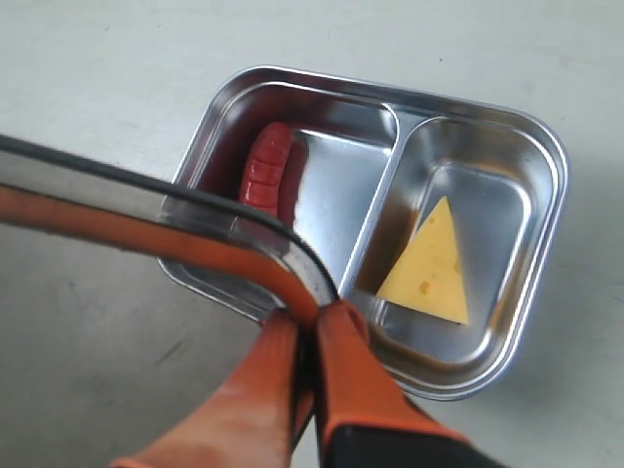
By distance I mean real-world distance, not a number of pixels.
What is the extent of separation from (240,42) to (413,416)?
0.387m

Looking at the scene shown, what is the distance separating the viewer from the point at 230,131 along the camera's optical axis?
329mm

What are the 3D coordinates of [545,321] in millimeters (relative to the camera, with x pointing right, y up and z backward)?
(131, -59, -269)

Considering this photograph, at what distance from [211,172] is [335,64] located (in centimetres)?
12.9

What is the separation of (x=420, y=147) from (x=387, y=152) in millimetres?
43

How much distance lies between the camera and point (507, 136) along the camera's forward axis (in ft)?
0.845

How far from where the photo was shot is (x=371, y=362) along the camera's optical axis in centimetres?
8.9

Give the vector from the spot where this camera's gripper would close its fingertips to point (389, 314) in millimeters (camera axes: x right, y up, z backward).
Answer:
(50, -30, -179)

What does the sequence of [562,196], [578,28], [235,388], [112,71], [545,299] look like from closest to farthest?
[235,388]
[562,196]
[545,299]
[578,28]
[112,71]

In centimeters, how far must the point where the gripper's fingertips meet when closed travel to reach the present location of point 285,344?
2.7

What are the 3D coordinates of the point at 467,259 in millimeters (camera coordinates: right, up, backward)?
(95, -27, -291)

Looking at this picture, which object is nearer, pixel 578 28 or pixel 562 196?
pixel 562 196

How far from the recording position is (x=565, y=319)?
26.6 cm

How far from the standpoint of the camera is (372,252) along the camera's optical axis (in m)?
0.273

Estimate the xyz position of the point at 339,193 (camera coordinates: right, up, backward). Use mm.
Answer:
(21, 15, -334)

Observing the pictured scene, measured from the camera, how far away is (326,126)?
34.5 cm

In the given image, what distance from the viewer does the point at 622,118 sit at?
11.19 inches

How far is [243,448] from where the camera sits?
2.44 inches

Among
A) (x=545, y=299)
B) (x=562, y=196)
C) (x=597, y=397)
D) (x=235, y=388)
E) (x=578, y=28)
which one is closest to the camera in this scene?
(x=235, y=388)

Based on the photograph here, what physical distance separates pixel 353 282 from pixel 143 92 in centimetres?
28.2

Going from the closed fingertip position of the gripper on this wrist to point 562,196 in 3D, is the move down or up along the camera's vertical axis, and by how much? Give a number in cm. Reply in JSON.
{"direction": "up", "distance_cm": 4.0}

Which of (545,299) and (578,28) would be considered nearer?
(545,299)

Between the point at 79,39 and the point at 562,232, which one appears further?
the point at 79,39

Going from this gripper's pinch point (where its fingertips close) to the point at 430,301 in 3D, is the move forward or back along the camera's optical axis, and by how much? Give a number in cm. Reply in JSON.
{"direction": "forward", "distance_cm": 14.2}

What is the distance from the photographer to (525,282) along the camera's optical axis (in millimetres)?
227

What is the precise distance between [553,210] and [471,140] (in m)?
0.066

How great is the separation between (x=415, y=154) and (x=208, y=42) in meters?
0.233
